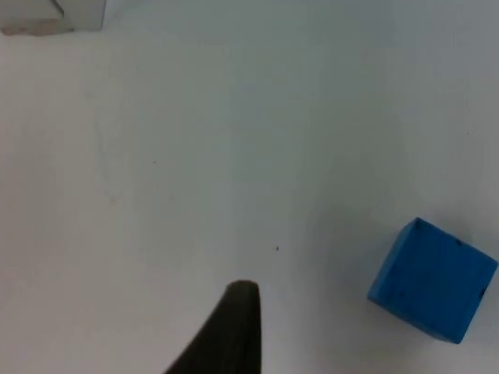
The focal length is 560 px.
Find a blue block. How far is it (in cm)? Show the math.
Pixel: (432, 280)
Edge pixels: (411, 323), (456, 239)
Size in the image = sqrt((456 - 411)**2 + (323 - 239)**2) = 95 px
True size ~ 5.1 cm
Depth = focal length * true size / size in the image = 560 * 5.1 / 95 = 30.1 cm
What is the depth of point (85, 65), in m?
0.399
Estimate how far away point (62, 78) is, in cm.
39.7
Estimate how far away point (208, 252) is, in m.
0.361
